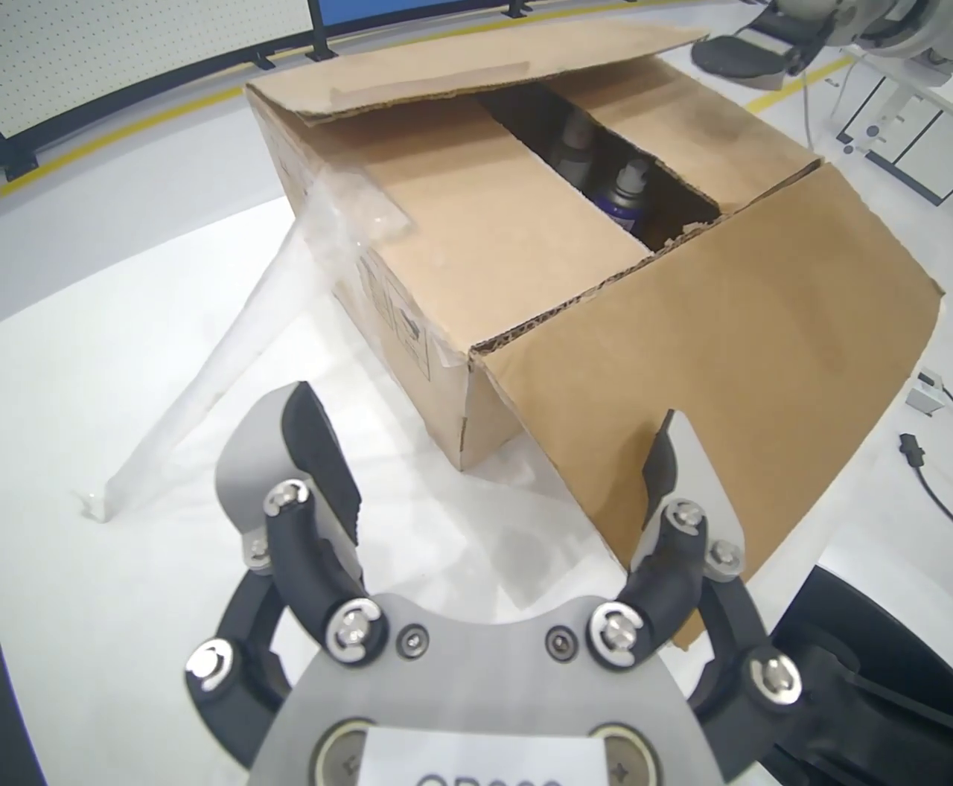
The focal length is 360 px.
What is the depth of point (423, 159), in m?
0.180
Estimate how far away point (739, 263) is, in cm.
17.3
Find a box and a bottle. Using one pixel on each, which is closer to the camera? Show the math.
Box: at (762, 307), depth ≈ 17.0 cm
Bottle: at (570, 156), depth ≈ 30.2 cm
Compare the depths: 17.0 < 30.2
Closer: box
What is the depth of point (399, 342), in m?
0.199
